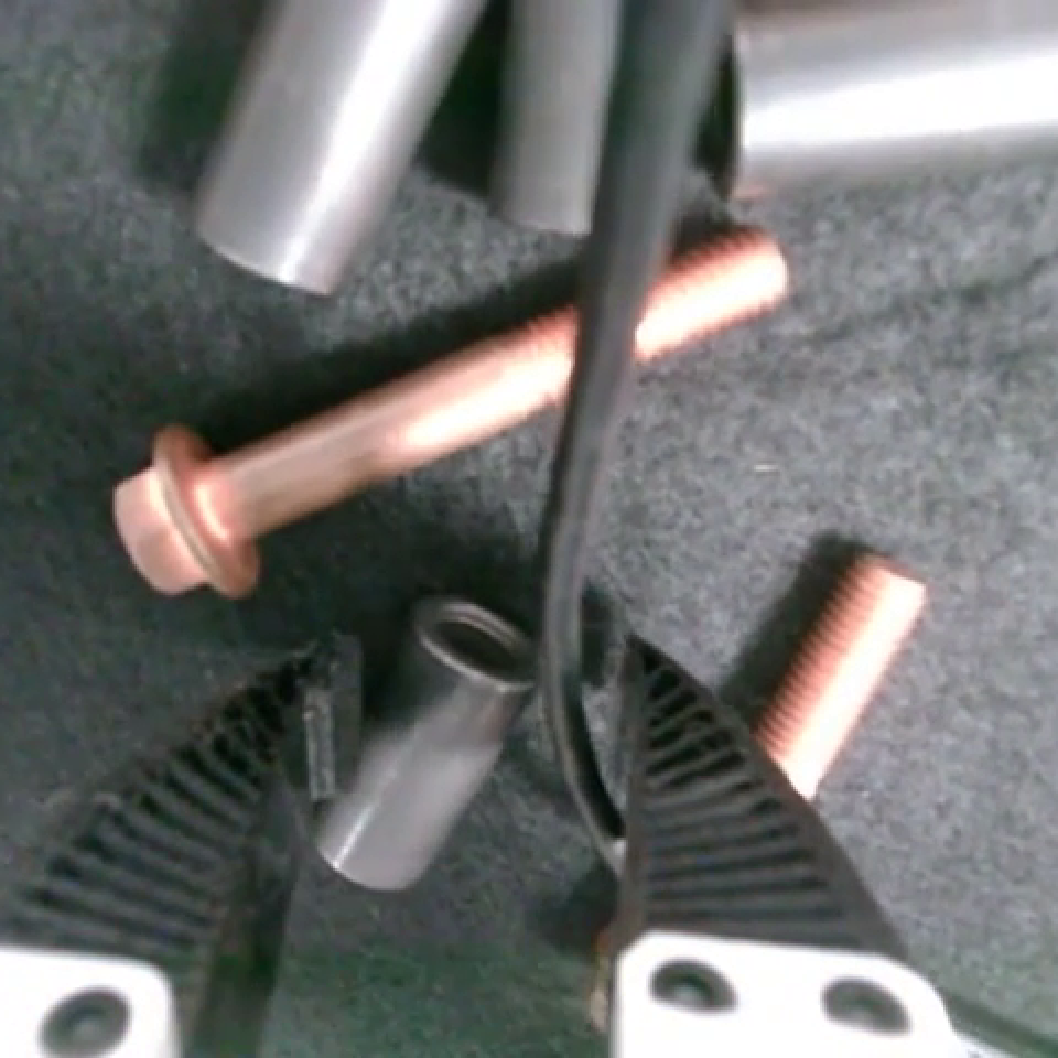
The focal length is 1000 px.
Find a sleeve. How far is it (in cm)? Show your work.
Pixel: (422, 770)
Opposite edges: (375, 725), (487, 777)
Span in the image = √((487 - 375)² + (777 - 725)²) = 123 px
True span ≈ 1.6 cm
Depth = focal length × true span / span in the image = 1000 × 1.6 / 123 = 13.0 cm
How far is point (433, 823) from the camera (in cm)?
12.9
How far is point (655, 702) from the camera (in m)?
0.11
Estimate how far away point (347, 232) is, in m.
0.11
